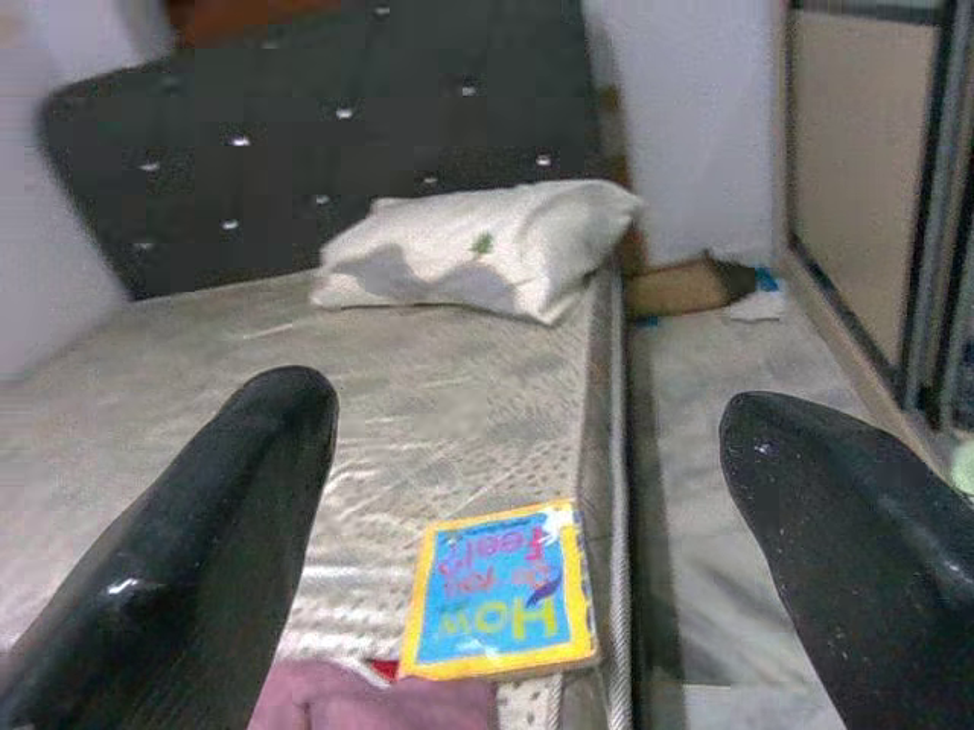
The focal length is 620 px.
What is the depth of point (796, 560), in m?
0.083
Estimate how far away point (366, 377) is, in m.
0.972
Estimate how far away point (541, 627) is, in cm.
49.0
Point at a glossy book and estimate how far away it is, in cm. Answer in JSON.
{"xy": [502, 589], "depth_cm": 53.4}
